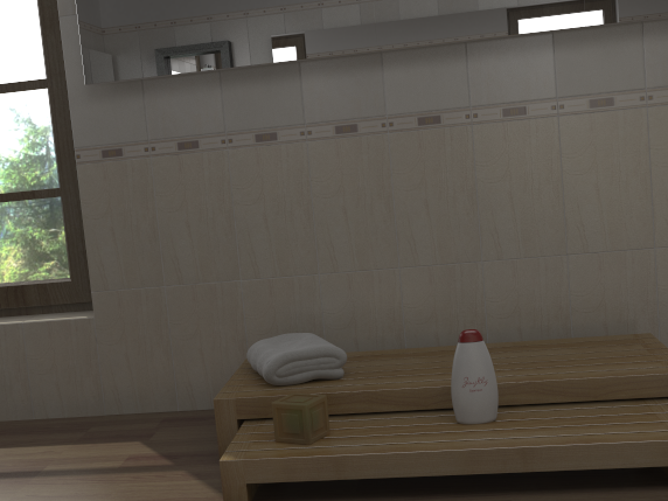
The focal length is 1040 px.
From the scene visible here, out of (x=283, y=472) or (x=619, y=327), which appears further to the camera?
(x=619, y=327)

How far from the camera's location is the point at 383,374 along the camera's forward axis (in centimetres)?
343

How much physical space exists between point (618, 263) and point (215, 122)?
157 centimetres

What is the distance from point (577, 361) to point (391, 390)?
24.8 inches

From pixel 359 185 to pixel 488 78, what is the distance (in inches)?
23.6

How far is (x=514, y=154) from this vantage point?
384cm

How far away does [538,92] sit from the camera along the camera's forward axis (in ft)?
12.5

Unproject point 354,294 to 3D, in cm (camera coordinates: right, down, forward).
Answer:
(8, 17, 394)

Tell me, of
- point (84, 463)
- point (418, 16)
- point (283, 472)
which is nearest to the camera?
point (283, 472)

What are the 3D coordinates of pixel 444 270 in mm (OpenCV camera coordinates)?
(407, 75, 3904)

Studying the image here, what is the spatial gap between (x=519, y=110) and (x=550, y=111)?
110mm

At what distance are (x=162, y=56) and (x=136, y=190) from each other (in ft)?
1.73

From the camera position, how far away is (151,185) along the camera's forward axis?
3961 mm

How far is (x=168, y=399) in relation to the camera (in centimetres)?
405

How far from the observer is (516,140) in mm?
3832

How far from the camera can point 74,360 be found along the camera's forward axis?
4.07m

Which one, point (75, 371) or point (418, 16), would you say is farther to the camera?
point (75, 371)

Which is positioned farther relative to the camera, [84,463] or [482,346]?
[84,463]

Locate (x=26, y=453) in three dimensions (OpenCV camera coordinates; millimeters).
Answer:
(-1096, 725, 3602)

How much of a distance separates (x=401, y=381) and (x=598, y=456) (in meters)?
0.73

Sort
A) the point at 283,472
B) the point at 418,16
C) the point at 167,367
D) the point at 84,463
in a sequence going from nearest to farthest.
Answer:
the point at 283,472 → the point at 84,463 → the point at 418,16 → the point at 167,367

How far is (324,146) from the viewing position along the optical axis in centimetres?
389

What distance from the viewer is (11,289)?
13.9 ft
